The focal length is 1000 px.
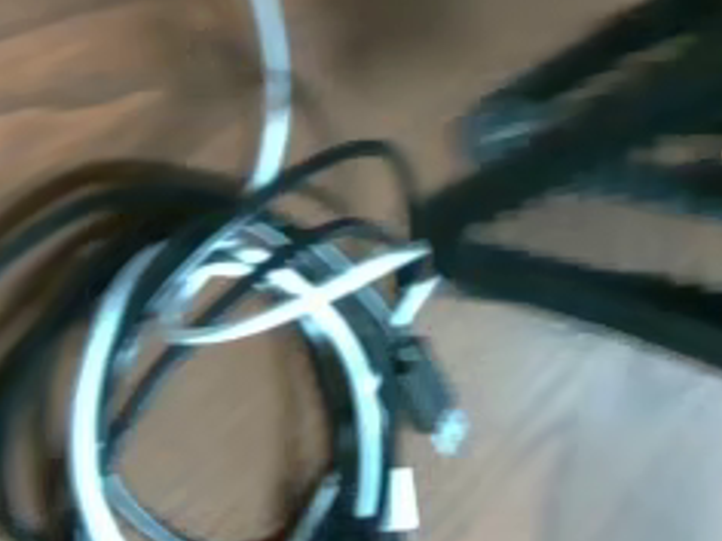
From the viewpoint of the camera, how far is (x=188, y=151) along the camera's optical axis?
0.246m

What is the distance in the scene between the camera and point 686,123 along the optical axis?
0.542 ft

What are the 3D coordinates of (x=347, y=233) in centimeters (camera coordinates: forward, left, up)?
(28.3, 0.5, 1.0)

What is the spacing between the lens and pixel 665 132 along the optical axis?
0.168m

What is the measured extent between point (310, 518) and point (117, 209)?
98mm

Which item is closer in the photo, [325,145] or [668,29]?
[668,29]

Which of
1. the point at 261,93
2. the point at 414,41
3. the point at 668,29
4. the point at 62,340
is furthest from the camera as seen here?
the point at 414,41

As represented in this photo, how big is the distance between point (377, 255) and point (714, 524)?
0.869ft

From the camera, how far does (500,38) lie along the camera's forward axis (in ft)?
1.167

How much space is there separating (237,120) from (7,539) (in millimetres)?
118

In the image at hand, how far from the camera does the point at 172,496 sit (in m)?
0.236

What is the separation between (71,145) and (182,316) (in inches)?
1.92

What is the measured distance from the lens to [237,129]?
0.849 feet

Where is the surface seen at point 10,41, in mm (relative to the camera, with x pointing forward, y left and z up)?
(210, 76, 50)

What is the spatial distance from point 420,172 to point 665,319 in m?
0.149

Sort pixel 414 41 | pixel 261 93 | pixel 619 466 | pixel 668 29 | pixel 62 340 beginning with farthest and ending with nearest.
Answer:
pixel 619 466 → pixel 414 41 → pixel 261 93 → pixel 668 29 → pixel 62 340

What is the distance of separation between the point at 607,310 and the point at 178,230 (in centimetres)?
10.4

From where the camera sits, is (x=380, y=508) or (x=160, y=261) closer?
(x=160, y=261)

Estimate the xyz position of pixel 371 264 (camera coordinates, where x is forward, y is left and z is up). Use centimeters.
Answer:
(27.4, -0.2, 0.2)

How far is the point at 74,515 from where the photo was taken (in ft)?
0.706

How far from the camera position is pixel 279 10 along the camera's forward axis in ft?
0.897

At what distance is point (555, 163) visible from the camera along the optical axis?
18.0 centimetres
